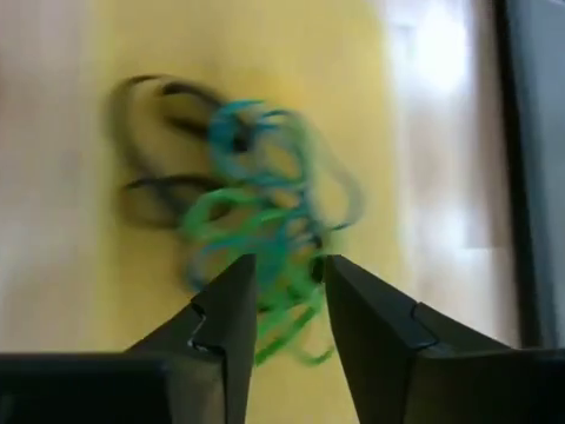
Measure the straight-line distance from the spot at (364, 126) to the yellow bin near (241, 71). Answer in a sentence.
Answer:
Measured in 3D, the distance from the spot at (364, 126) to the yellow bin near (241, 71) is 8.8 centimetres.
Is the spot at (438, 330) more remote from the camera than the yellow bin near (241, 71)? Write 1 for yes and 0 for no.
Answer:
0
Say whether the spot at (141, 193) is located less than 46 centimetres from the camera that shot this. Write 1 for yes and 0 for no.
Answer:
1
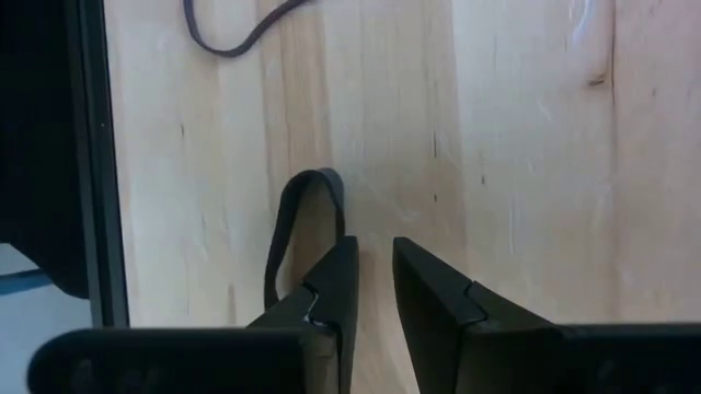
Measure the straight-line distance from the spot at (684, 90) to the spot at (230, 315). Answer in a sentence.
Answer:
Measured in 3D, the distance from the spot at (684, 90) to the spot at (230, 315) is 16.6 centimetres.
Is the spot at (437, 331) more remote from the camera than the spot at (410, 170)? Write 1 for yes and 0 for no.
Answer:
0
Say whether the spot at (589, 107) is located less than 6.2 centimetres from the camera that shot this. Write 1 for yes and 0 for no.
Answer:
0
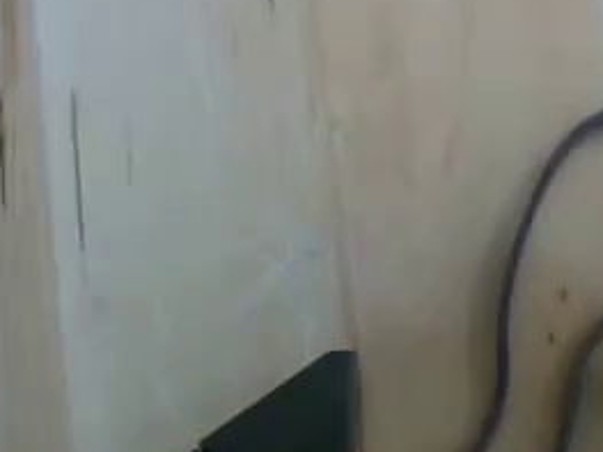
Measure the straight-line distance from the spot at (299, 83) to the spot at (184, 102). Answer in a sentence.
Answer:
Measured in 3D, the distance from the spot at (299, 83) to the spot at (184, 102) is 1.6 centimetres.
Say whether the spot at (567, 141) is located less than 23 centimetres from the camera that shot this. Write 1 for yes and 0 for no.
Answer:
1
